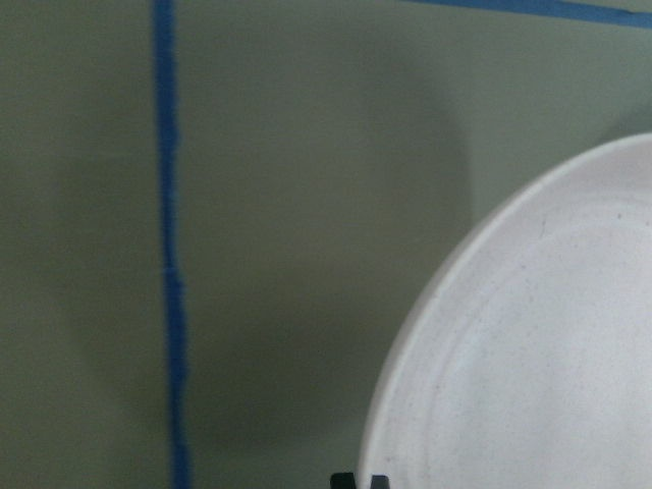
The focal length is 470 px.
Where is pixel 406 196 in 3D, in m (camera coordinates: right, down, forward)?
(0.047, -0.030, 0.279)

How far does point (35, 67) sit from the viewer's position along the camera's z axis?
0.199 meters

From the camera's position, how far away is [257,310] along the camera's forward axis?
256 millimetres

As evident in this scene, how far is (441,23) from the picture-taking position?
0.267 meters

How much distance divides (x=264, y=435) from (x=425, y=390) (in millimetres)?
137

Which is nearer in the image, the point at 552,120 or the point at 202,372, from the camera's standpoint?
the point at 202,372

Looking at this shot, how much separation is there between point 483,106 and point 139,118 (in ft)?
0.643

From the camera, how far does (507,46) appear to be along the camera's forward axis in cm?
28.5

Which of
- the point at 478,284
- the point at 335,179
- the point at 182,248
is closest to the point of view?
the point at 478,284

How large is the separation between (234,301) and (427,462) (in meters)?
0.127

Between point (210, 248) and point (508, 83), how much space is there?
0.673 ft

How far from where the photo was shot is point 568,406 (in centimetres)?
18.9

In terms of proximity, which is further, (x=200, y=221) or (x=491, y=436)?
(x=200, y=221)

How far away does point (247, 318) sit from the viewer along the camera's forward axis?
0.255m

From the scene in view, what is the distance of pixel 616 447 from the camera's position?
0.187 metres

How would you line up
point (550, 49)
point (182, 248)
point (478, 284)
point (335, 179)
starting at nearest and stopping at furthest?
point (478, 284) → point (182, 248) → point (335, 179) → point (550, 49)

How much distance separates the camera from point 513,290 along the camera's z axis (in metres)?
0.178

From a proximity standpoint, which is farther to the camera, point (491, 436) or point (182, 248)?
point (182, 248)

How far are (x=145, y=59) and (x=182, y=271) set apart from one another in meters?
0.101

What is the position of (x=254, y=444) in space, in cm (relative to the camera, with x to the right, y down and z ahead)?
(-4.1, 11.2, 26.9)

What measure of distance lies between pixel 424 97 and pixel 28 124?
198 mm

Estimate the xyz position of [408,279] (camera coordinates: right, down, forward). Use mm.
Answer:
(50, 20, 289)

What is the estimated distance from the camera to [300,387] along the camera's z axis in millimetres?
273
